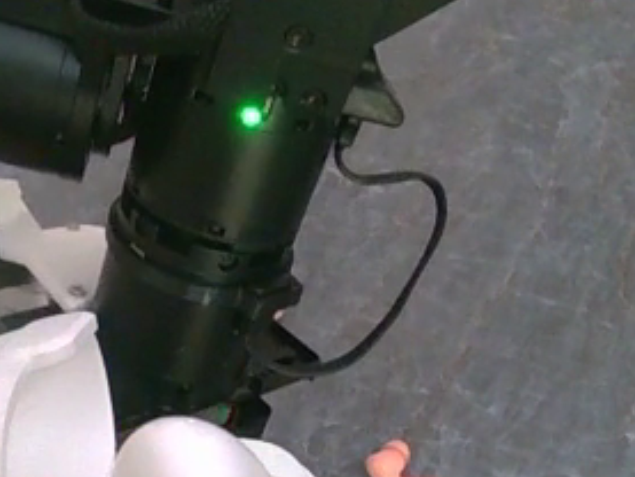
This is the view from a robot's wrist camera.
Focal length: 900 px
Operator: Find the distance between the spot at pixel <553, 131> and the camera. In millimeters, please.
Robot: The camera is 580 millimetres from the spot at pixel <553, 131>.
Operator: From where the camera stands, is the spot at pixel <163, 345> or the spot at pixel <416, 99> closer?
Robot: The spot at pixel <163, 345> is closer.
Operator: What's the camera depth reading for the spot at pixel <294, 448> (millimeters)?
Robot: Its depth is about 395 millimetres.
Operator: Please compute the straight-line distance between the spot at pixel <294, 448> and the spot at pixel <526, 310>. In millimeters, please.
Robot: It comes to 144 millimetres.
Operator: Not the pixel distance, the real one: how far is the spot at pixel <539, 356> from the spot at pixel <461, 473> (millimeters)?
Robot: I'd say 81 millimetres.
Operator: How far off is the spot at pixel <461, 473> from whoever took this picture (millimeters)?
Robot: About 390 millimetres.
